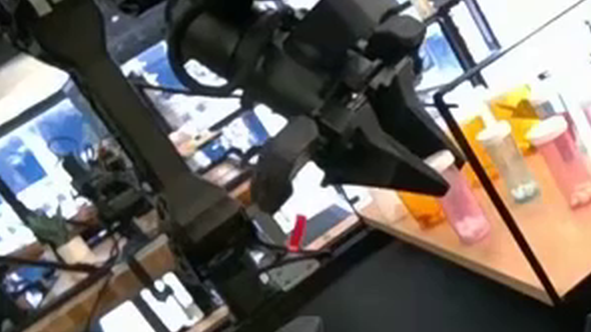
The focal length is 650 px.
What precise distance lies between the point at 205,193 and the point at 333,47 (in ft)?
1.104

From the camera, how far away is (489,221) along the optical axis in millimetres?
499

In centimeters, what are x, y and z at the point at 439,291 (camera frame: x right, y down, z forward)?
(12.6, 10.8, 55.2)

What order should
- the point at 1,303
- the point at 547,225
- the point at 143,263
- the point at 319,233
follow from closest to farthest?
1. the point at 547,225
2. the point at 319,233
3. the point at 143,263
4. the point at 1,303

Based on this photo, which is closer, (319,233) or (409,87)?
(409,87)

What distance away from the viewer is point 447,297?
532mm

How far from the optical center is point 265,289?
2.433ft

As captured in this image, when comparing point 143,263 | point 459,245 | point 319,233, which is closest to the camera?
point 459,245

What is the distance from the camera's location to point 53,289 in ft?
6.594

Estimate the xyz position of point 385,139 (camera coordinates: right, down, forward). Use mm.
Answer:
(56, -16, 404)

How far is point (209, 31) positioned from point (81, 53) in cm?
28.6

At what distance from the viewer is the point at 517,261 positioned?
0.415 m

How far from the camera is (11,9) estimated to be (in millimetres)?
638

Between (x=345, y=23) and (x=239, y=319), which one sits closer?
(x=345, y=23)

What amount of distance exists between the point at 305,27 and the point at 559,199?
0.221 meters

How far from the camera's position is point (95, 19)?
0.679 meters

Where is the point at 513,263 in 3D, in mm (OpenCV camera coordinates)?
(145, 64, 417)

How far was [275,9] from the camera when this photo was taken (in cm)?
43.1

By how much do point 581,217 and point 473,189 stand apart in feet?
0.372

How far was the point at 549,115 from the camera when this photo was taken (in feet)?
1.637

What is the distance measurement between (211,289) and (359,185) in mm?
363

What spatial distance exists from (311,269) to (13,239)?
212.9 centimetres

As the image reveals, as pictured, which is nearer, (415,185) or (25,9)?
(415,185)
